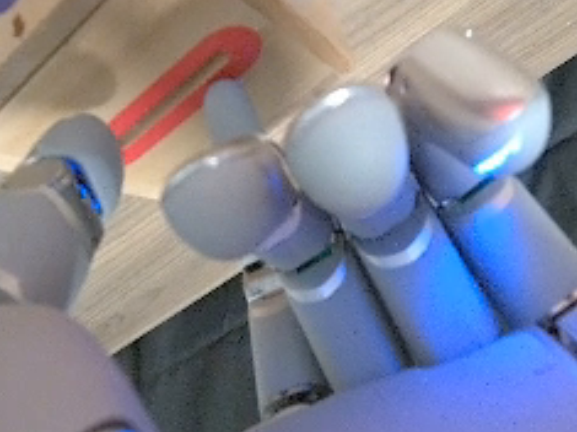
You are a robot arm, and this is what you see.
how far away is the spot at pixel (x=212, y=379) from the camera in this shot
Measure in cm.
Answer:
71 centimetres
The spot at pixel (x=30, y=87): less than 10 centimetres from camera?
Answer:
no
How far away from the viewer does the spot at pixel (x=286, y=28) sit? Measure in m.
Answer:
0.15 metres
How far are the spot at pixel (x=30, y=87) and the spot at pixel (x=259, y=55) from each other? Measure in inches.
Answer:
2 inches
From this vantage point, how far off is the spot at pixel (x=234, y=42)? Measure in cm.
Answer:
15 centimetres
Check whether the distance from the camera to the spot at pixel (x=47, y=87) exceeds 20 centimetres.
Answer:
no
